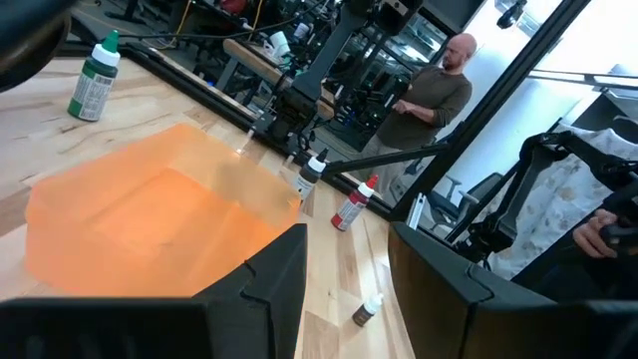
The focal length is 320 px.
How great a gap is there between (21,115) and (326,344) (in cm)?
43.7

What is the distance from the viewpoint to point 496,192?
9.535 feet

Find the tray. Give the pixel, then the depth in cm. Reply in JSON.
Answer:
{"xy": [150, 219], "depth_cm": 35.4}

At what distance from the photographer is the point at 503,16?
394.1 centimetres

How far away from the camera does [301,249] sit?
8.9 centimetres

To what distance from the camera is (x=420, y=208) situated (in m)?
0.81

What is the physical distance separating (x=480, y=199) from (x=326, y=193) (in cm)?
268.1

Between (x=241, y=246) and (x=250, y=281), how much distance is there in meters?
0.36

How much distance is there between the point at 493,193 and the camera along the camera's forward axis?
292.5 cm

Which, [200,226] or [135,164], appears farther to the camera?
[200,226]

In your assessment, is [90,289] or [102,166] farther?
[102,166]

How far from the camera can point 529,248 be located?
238.6 centimetres

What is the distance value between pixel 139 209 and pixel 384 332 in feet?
1.15

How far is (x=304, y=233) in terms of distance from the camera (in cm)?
9.8

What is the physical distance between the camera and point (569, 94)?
3.45m

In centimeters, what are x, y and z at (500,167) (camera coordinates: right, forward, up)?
(189.9, 339.1, 16.4)

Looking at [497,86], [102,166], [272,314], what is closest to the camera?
[272,314]

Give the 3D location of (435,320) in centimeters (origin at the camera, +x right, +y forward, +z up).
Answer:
(2.5, 7.1, -3.1)
